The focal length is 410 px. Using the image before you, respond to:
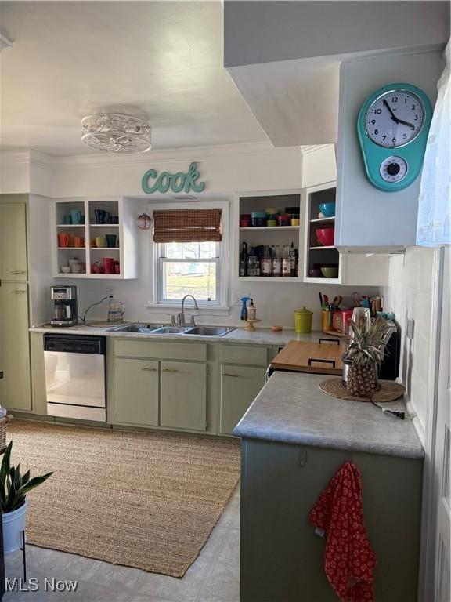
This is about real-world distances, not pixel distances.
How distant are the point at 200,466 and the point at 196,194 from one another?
2.31 meters

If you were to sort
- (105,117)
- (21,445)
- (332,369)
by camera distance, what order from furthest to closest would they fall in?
1. (21,445)
2. (105,117)
3. (332,369)

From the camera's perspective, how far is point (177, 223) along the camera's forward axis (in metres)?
4.11

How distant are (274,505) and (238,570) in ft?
2.58

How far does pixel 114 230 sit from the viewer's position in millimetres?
4332

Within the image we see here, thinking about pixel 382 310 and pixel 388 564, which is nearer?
pixel 388 564

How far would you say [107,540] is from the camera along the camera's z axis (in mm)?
2232

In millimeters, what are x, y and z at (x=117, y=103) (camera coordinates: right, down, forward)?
(-707, -1284, 2693)

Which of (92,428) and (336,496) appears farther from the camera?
(92,428)

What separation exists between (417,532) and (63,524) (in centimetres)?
193

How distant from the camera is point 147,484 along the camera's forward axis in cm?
280

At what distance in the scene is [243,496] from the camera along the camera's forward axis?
5.06ft

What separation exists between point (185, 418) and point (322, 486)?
2.22 metres

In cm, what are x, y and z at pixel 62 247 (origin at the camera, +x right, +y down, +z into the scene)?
(-164, -54, 415)

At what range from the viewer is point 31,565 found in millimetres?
2055

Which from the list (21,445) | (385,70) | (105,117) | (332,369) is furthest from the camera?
(21,445)

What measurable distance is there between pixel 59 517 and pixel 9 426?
1.78 m

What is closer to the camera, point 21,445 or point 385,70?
point 385,70

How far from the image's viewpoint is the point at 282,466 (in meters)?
1.50

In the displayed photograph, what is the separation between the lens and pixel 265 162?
11.5 ft

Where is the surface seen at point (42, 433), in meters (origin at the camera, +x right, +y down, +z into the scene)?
(-1.64, 1.19, 3.70)

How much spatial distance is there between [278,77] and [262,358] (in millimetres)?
2269

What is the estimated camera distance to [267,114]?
1.77 m
